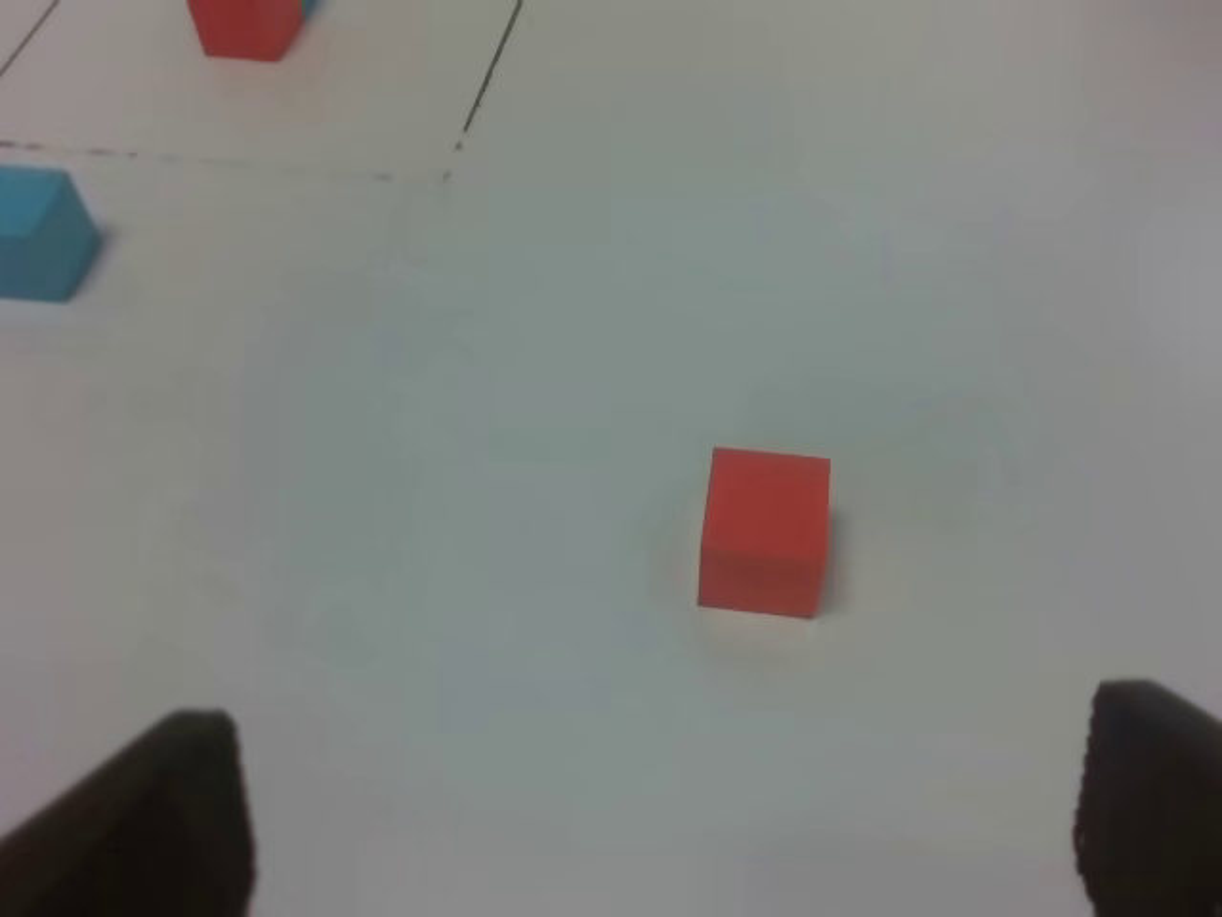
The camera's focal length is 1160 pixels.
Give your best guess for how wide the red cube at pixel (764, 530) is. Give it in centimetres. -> 4 cm
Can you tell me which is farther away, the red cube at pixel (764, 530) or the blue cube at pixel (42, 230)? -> the blue cube
